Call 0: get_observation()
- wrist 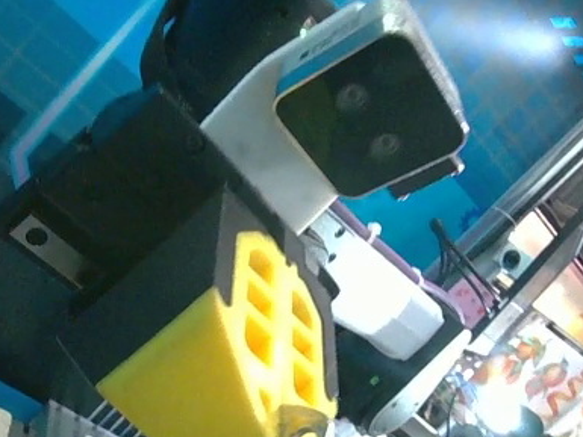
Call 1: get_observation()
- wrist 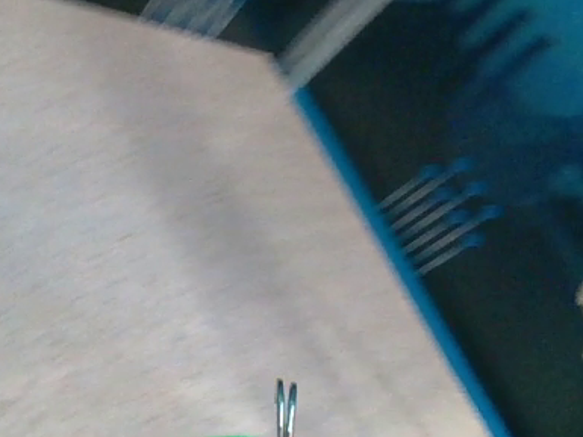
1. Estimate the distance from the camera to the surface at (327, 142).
approx. 89 cm
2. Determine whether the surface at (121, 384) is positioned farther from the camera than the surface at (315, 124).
no
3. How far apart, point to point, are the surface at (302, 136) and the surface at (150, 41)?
approx. 24 cm
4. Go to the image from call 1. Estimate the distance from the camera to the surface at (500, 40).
approx. 75 cm
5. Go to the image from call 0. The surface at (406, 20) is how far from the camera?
approx. 15 cm
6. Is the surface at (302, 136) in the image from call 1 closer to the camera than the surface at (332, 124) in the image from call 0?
no
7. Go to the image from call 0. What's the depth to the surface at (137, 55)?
approx. 65 cm
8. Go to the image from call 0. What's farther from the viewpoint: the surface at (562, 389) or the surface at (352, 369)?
the surface at (562, 389)
